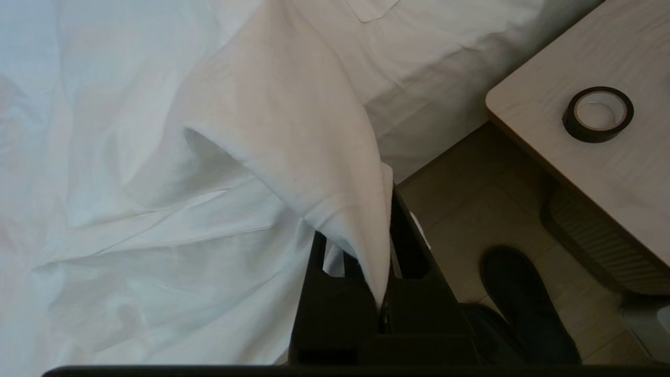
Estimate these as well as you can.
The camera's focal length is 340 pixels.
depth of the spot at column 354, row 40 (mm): 390
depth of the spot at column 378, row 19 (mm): 391
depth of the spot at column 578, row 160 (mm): 353
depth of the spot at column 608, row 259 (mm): 640
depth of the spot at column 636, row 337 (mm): 707
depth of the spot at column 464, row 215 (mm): 893
